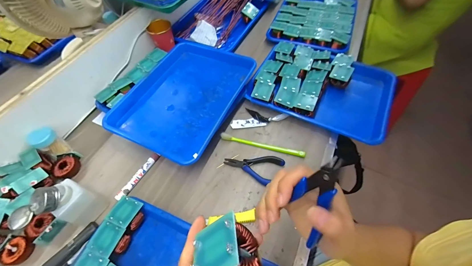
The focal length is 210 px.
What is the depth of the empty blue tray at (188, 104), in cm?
52.8
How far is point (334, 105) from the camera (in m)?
0.51
